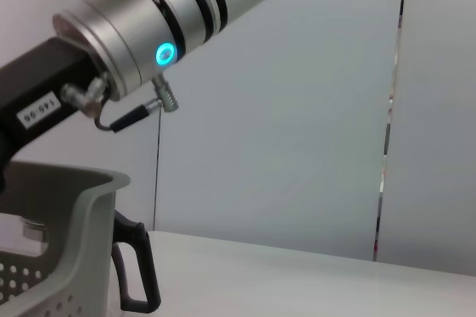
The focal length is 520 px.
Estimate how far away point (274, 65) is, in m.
0.858
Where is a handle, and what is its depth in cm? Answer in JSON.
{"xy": [129, 232], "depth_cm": 50.9}
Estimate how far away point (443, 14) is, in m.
0.814
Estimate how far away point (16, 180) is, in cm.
34.7
